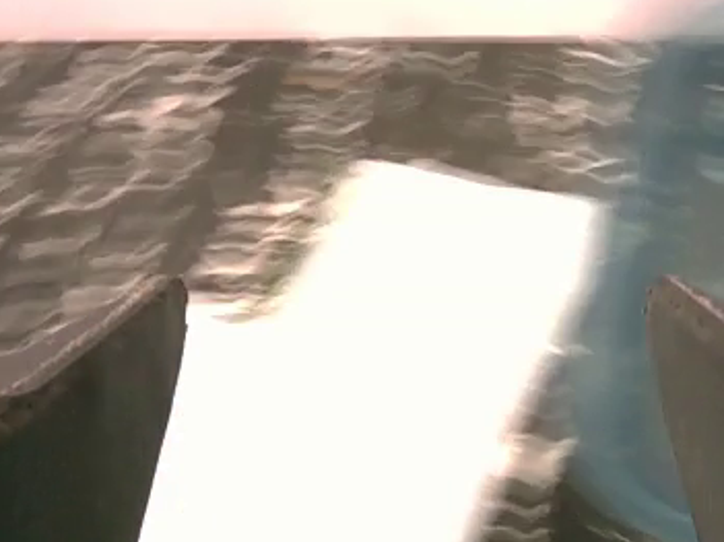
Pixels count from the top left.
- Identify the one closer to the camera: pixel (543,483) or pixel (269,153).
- Should be pixel (543,483).
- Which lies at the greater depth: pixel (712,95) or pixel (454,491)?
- Pixel (712,95) sits farther back.
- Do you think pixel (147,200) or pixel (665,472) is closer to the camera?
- Pretty sure it's pixel (665,472).
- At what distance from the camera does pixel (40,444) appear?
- I'd estimate 99mm.
